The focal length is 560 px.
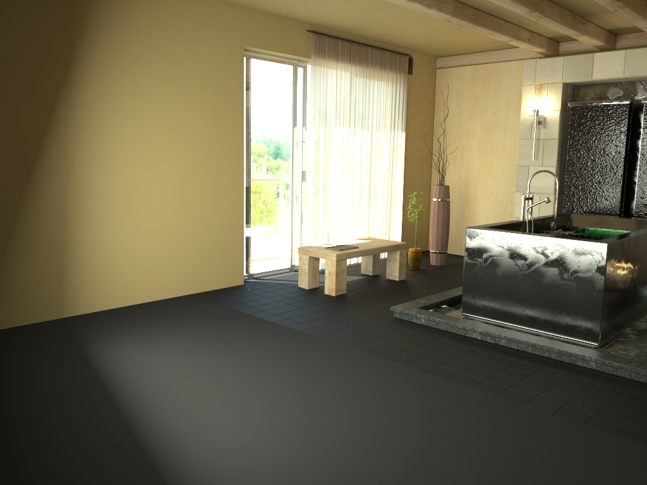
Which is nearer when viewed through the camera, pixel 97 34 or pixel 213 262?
pixel 97 34

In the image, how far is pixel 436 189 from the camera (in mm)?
6734

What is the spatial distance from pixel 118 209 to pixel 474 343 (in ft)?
9.78

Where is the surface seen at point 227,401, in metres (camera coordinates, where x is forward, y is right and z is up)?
(2.94, -0.51, -0.88)

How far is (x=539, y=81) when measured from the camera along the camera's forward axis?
6.35m

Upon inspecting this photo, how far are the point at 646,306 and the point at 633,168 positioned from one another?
6.68ft

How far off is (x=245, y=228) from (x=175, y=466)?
142 inches

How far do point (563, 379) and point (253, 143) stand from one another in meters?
3.69

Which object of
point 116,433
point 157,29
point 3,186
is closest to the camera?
point 116,433

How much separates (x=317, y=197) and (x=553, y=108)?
2825mm

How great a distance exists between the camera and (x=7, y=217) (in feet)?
13.1

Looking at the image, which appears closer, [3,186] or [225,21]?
[3,186]

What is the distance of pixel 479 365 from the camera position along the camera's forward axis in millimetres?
3523

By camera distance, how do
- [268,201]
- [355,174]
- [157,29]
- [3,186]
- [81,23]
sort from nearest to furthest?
[3,186]
[81,23]
[157,29]
[268,201]
[355,174]

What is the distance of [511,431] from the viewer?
8.81 ft

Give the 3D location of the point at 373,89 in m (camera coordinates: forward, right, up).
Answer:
(6.67, 0.59, 1.72)

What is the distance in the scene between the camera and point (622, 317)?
4.16m

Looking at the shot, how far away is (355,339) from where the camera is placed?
3.99 metres

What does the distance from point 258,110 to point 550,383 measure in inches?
150

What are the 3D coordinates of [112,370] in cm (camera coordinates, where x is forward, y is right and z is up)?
(334, -126, -81)

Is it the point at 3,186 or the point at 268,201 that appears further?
the point at 268,201

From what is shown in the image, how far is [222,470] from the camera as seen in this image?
7.55ft

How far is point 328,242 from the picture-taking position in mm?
6386
